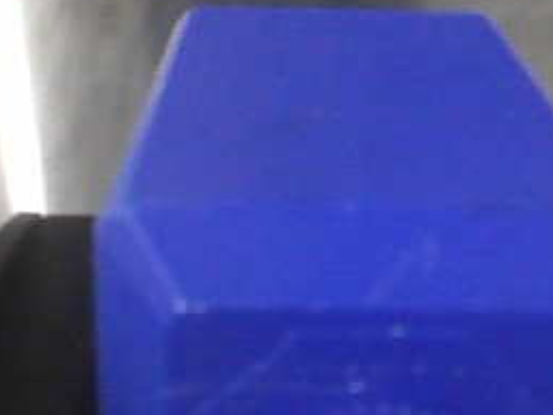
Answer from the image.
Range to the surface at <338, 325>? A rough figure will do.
Close to 8 cm.
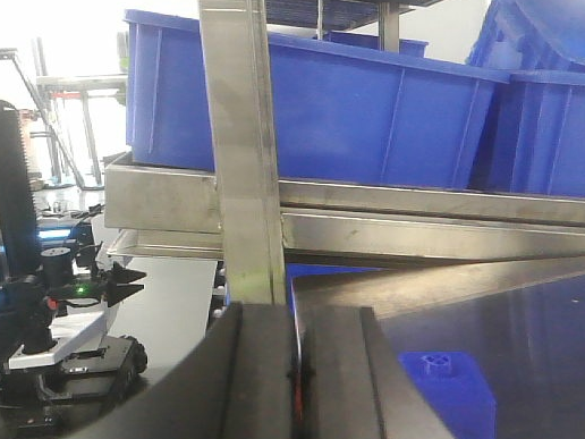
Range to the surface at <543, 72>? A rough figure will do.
Close to 65 cm.
